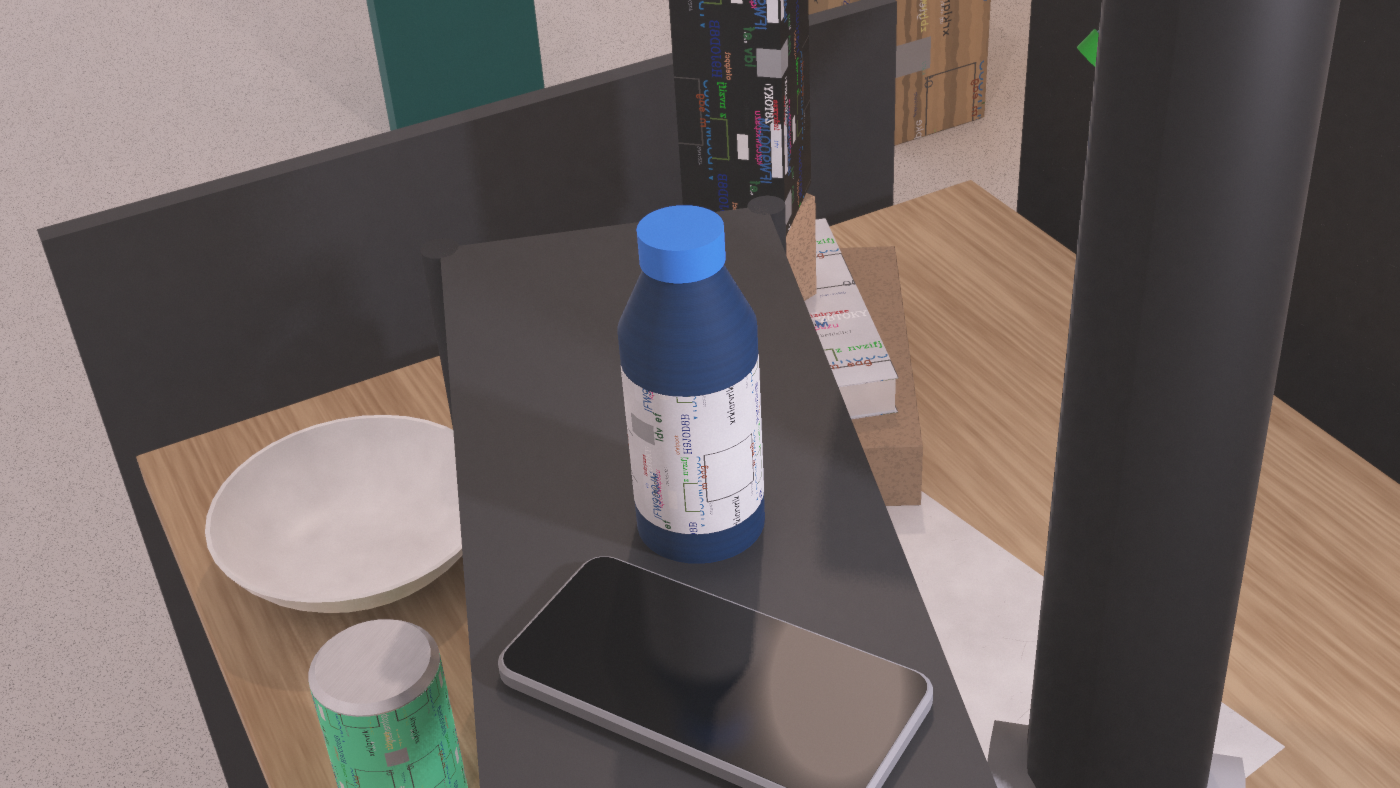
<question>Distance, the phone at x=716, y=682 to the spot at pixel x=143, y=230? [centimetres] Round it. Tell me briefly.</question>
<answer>roughly 82 cm</answer>
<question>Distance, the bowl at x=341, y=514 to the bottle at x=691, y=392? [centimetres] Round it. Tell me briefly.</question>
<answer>roughly 58 cm</answer>
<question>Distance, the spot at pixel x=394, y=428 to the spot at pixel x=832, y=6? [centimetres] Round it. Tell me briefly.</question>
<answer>roughly 204 cm</answer>
